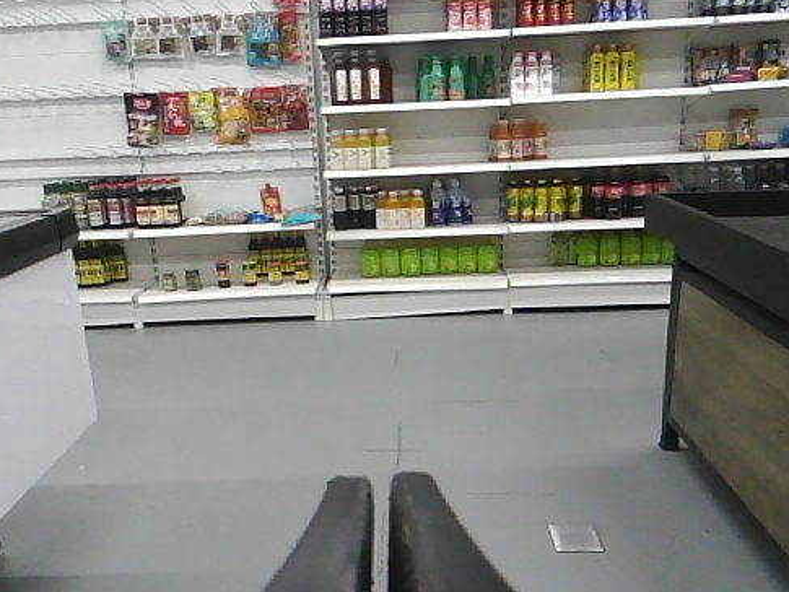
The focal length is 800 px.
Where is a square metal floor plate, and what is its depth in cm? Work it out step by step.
Location: (568, 537)
Endpoints: (552, 538), (601, 538)
Size in pixels = 601 − 552 = 49 px
True size ≈ 11.4 cm
Depth = focal length × true size ÷ size in pixels = 800 × 11.4 ÷ 49 = 186.1 cm
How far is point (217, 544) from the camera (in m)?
1.970
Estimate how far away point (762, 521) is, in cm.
173.0
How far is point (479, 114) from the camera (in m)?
3.971
